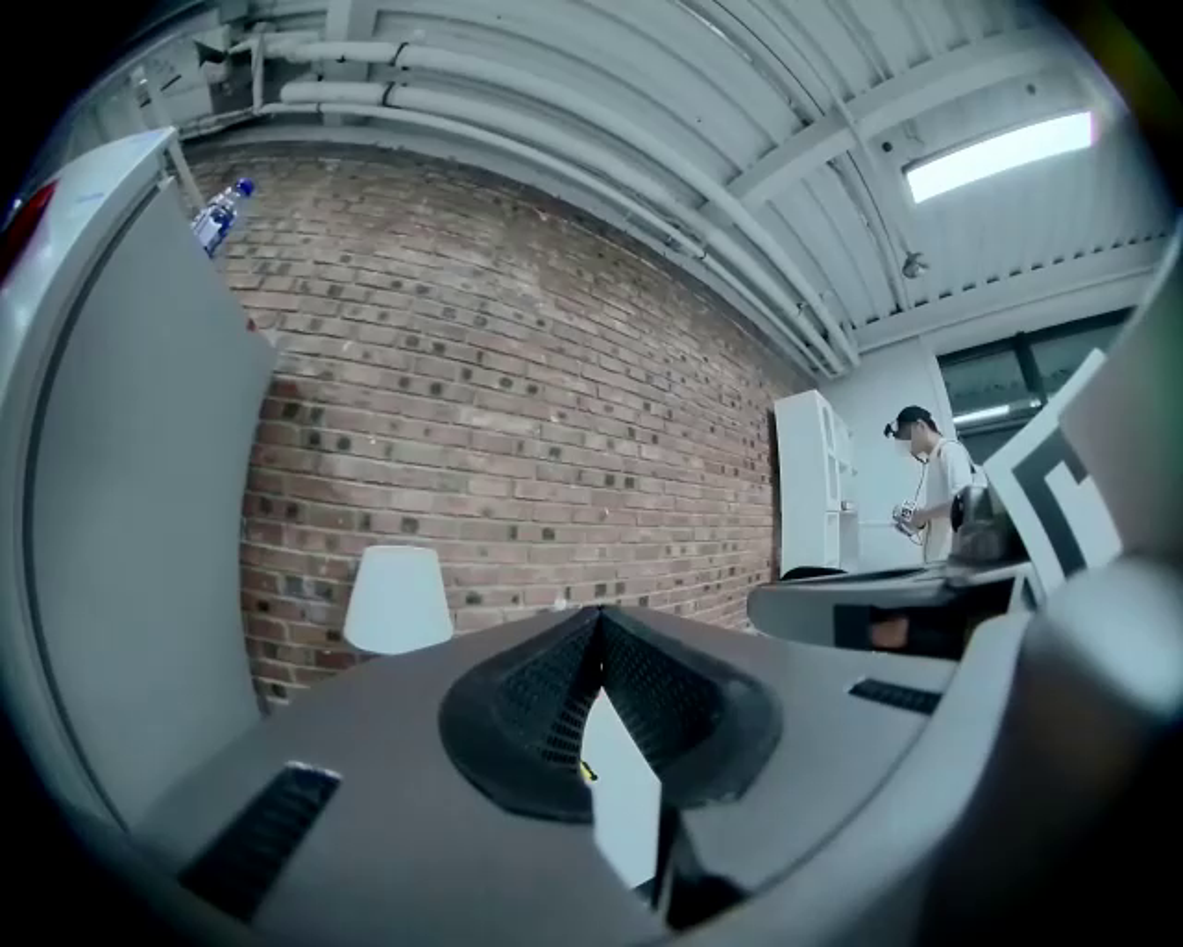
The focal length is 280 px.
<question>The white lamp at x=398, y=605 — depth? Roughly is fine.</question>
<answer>Approx. 16 in</answer>
